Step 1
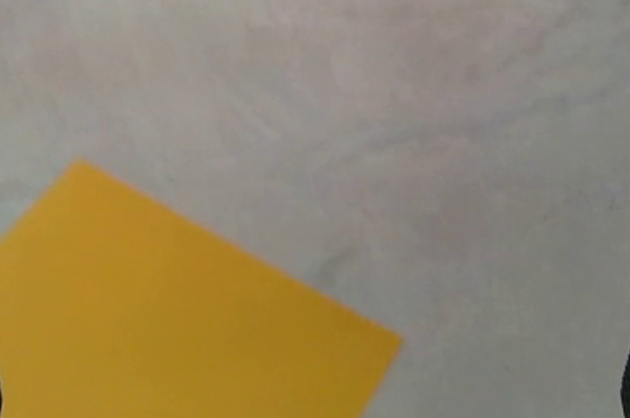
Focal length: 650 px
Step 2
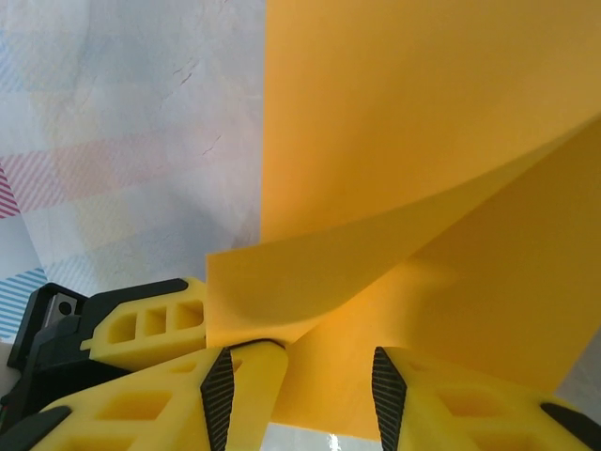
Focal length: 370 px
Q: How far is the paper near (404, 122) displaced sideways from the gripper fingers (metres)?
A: 0.023 right
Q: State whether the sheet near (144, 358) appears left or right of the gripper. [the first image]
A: left
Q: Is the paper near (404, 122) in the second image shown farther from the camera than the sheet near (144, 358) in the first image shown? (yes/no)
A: no
